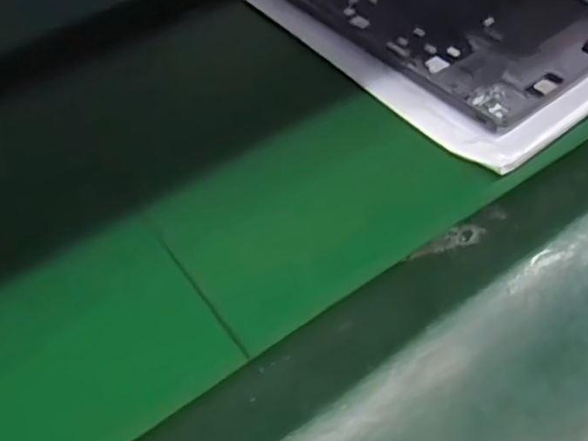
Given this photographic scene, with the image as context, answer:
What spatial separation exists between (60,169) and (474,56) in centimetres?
35.2

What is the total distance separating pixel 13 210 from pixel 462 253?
0.383 m

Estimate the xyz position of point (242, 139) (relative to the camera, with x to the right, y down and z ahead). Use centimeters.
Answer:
(-4.4, -7.1, 56.7)

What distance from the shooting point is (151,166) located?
57.0 cm

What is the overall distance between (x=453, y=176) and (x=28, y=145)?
366 millimetres

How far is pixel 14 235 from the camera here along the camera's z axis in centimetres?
53.0

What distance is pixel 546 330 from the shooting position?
0.939ft

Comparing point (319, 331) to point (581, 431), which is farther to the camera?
point (319, 331)

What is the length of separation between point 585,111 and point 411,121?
0.108 metres

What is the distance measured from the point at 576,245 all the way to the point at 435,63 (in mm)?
179

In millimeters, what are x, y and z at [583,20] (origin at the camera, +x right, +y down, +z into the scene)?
(205, -141, 433)

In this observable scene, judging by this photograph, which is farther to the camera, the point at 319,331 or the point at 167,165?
the point at 167,165

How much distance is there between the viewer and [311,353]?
291mm

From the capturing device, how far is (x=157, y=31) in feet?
1.839

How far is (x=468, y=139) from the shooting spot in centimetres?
38.0

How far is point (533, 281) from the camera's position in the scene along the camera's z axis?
30.2 centimetres

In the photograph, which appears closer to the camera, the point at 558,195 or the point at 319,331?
the point at 319,331

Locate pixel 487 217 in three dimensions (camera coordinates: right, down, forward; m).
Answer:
(0.105, -0.001, 0.330)

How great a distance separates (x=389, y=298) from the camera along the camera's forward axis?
30.2cm

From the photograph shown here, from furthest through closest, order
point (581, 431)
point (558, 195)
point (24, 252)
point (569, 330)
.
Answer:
1. point (24, 252)
2. point (558, 195)
3. point (569, 330)
4. point (581, 431)

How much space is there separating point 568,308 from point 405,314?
0.080 meters

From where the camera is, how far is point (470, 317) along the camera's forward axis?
0.291 metres

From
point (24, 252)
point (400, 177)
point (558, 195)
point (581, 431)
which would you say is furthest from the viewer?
point (24, 252)
